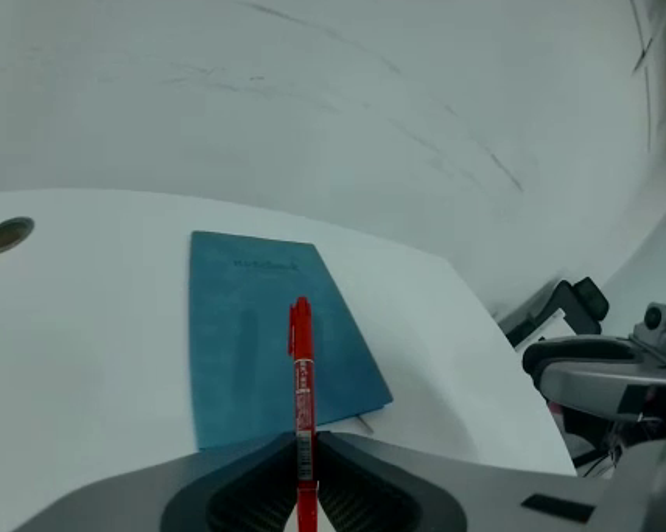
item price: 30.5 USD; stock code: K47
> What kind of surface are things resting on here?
A white tabletop
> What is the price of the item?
The item's price is 30.5 USD.
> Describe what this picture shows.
A gripper with dark fingers holds a red pen over a teal-blue notebook on a white table, with a scuffed pale surface beyond it and some grey and black equipment off to the right.
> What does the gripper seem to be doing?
Holding or moving a pen
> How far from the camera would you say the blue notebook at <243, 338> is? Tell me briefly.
Depth: 6.3 inches.
